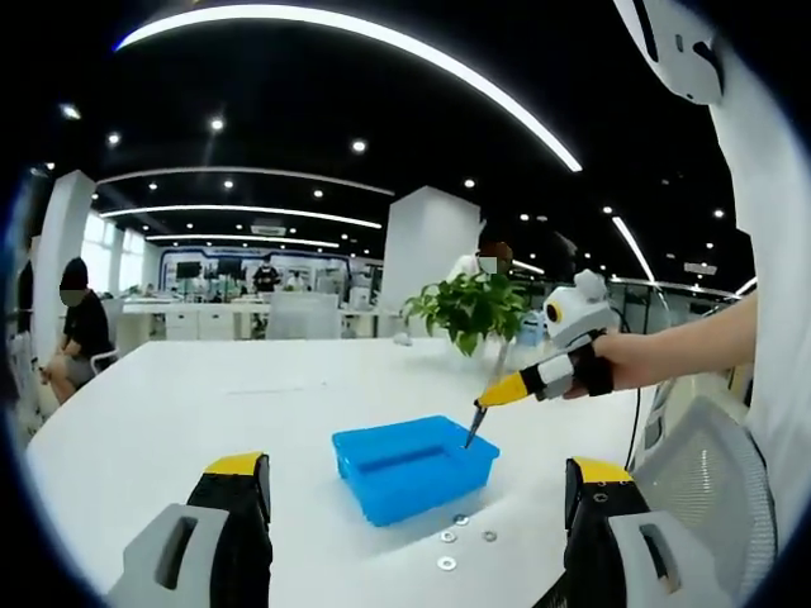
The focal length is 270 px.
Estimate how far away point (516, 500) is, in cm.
25.3
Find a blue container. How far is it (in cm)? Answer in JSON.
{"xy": [403, 469], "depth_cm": 31.0}
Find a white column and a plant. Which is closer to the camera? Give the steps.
White column: at (432, 228), depth ≈ 315.7 cm
Plant: at (474, 307), depth ≈ 75.1 cm
Depths: 75.1 < 315.7
Closer: plant
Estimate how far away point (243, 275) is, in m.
4.198
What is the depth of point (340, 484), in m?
0.267
